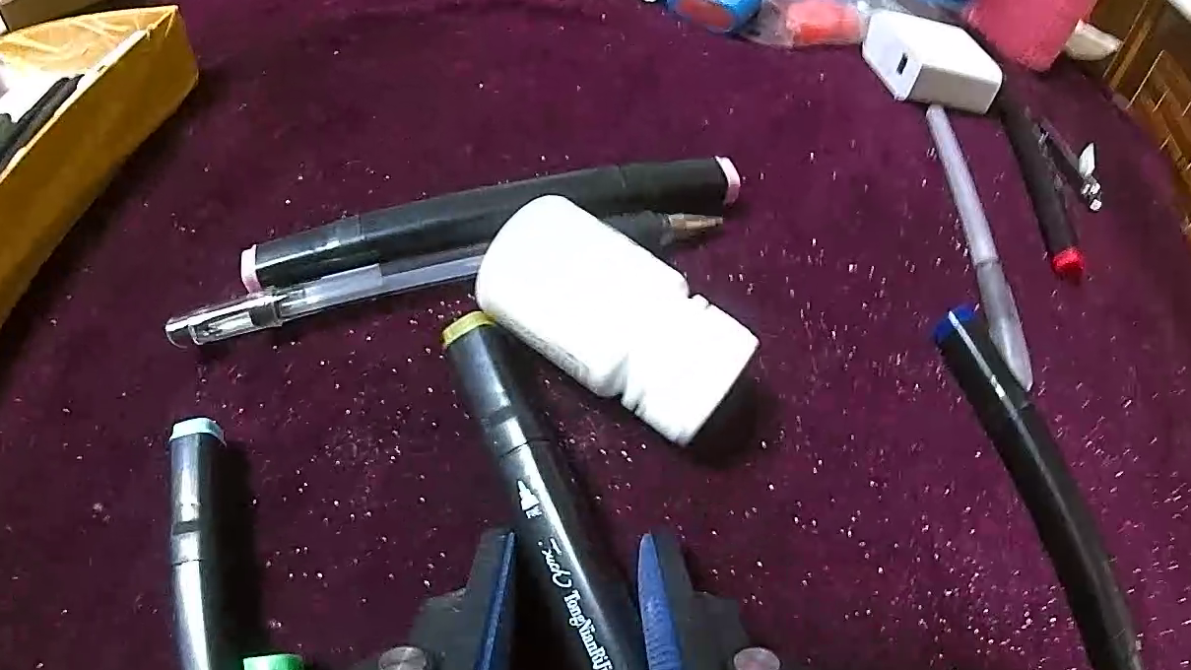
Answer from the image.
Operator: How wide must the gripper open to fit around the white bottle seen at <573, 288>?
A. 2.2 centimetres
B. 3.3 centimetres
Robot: B. 3.3 centimetres
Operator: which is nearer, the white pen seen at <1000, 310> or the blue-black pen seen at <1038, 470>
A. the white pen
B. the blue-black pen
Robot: B. the blue-black pen
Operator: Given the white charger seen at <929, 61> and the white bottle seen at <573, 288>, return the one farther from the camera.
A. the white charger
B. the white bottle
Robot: A. the white charger
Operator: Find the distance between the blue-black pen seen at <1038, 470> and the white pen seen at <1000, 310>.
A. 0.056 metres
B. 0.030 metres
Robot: A. 0.056 metres
